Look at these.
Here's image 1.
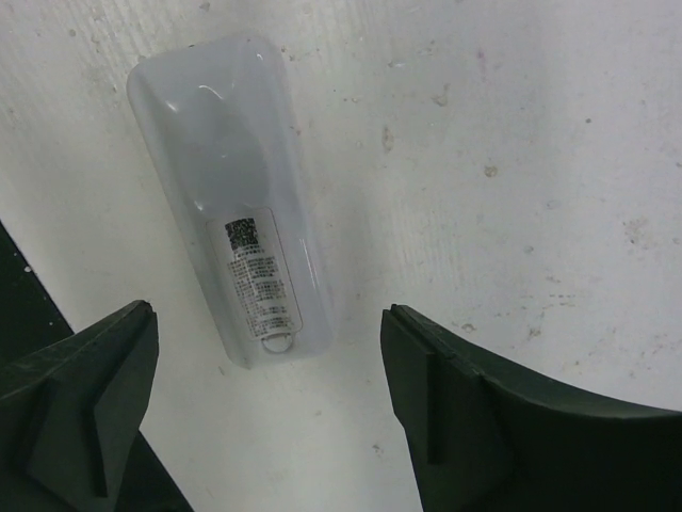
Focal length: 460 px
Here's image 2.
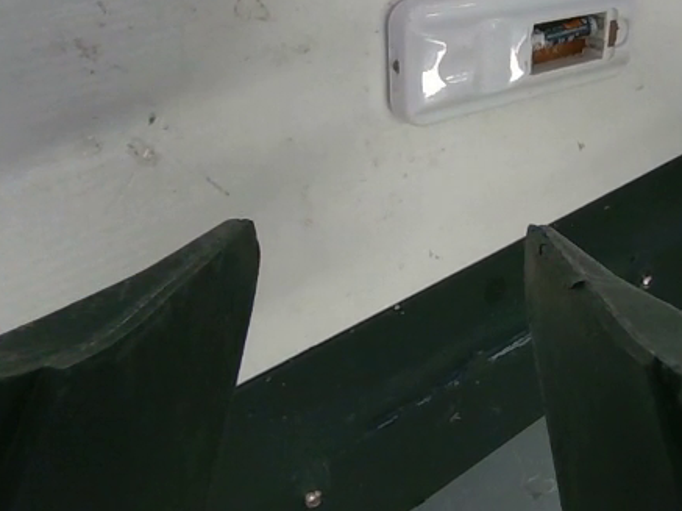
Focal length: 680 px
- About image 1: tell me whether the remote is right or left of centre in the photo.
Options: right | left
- left
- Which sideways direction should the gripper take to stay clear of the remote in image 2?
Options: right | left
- left
